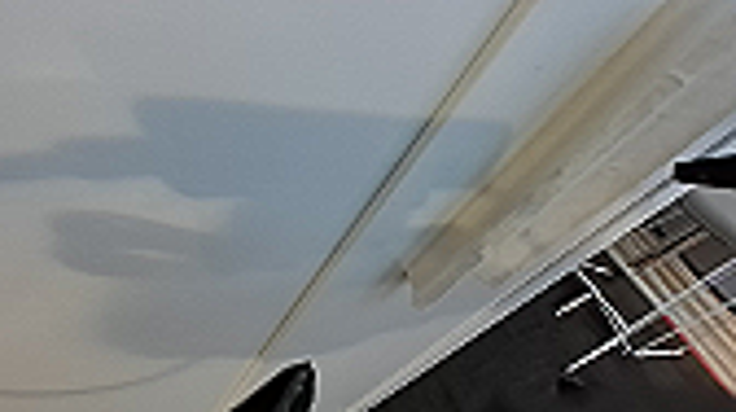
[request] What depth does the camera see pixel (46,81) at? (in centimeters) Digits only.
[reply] 9.7
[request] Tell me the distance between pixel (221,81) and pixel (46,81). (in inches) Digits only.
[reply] 1.7
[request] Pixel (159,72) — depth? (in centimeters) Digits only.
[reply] 10.8
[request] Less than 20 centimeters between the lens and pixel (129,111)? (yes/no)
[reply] Yes.
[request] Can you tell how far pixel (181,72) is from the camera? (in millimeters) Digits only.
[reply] 111
